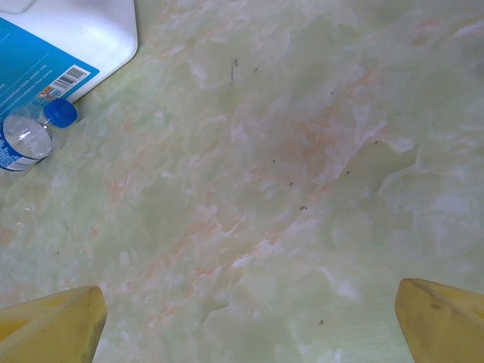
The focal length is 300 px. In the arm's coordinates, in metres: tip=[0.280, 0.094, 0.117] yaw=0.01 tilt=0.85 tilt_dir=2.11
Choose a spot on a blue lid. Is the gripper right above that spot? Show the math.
Blue lid: pixel (59, 111)
Where the gripper would land: (335, 279)
Gap right in the image ~ -0.275 m
Gap up in the image ~ 0.181 m
Image right, in the arm's axes = (cos(yaw), sin(yaw)) = (cos(0.01), sin(0.01)) = (1.000, 0.010)
Image up, in the arm's axes = (-sin(yaw), cos(yaw)) = (-0.010, 1.000)
Move = gap right * image right + gap up * image up = -0.275 * (1.000, 0.010) + 0.181 * (-0.010, 1.000) = (-0.277, 0.178) m
Target = tip + move = (0.280, 0.094) + (-0.277, 0.178) = (0.003, 0.272) m
Length of the move = sqrt((-0.277)**2 + 0.178**2) = 0.329 m
Lined up (within 0.02 m)? 0.329 >= 0.02, so no
